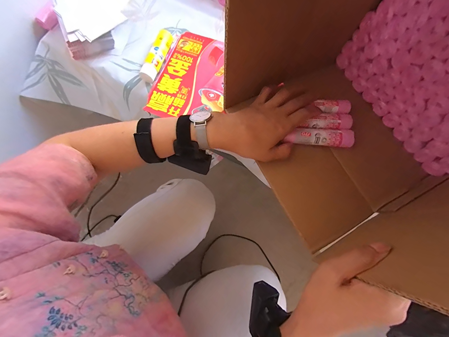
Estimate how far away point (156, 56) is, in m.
0.372
